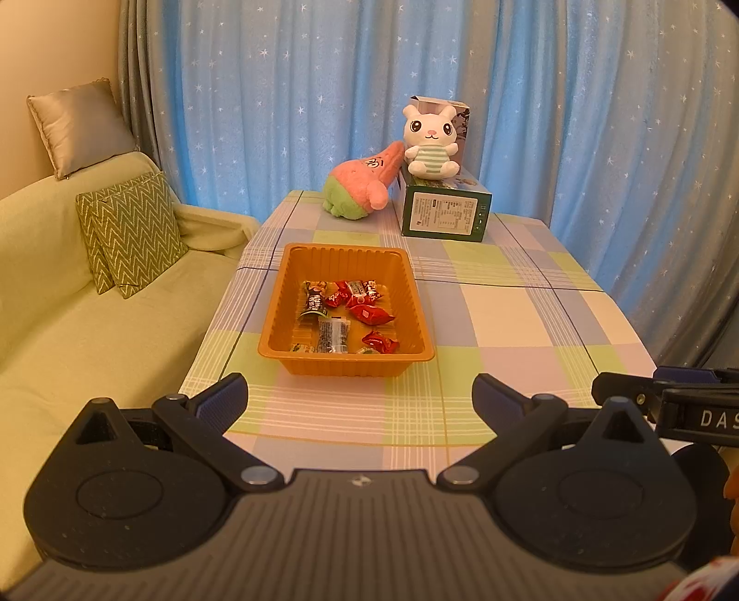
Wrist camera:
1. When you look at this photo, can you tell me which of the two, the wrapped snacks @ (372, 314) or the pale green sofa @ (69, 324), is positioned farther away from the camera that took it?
The pale green sofa.
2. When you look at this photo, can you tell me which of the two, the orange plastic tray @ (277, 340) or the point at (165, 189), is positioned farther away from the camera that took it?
The point at (165, 189).
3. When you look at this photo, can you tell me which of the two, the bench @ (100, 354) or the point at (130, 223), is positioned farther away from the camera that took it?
The point at (130, 223).
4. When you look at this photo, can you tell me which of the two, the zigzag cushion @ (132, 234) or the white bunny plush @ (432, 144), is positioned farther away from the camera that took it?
The zigzag cushion.
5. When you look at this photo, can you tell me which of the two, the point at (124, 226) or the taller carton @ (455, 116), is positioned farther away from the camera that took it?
The point at (124, 226).
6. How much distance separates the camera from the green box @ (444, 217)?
30.6 in.
